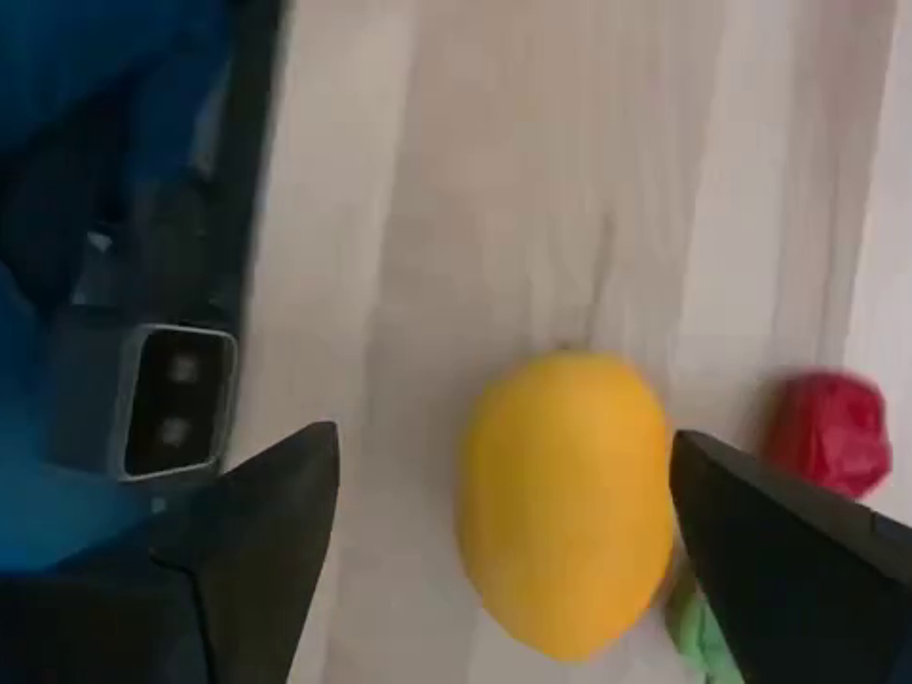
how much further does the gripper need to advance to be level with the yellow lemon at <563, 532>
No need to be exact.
2 cm ahead.

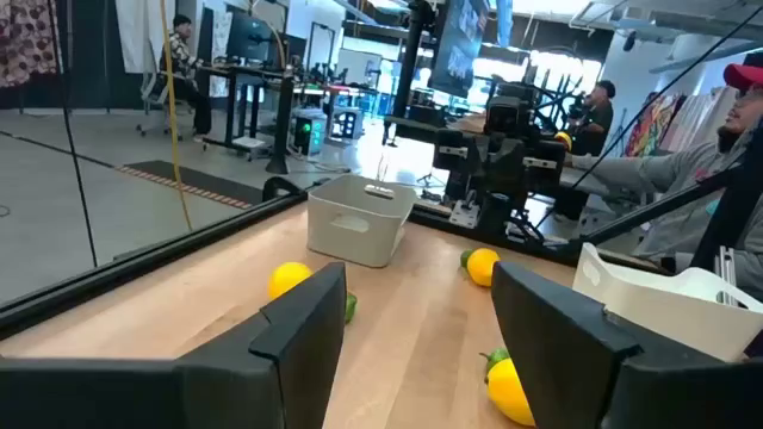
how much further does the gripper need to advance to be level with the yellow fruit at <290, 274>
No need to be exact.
26 cm ahead.

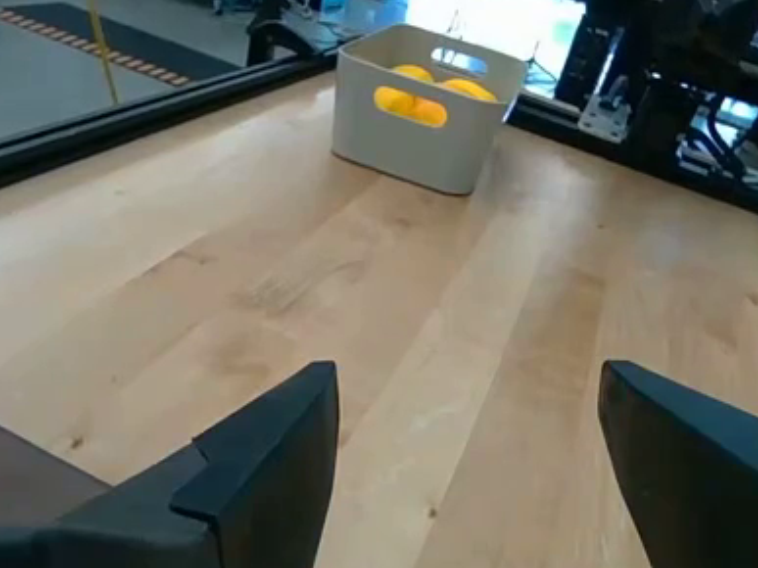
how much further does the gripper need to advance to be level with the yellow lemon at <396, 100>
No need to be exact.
41 cm ahead.

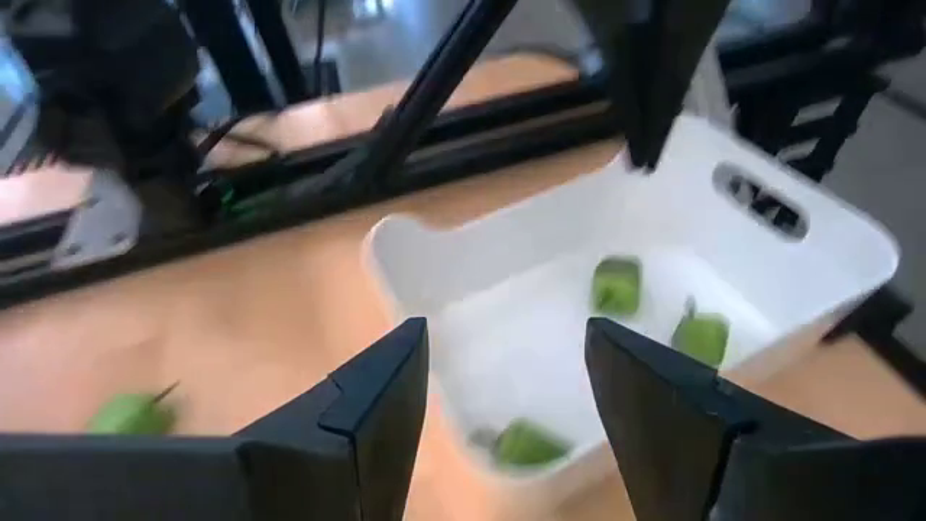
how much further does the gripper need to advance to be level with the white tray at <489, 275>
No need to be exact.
17 cm ahead.

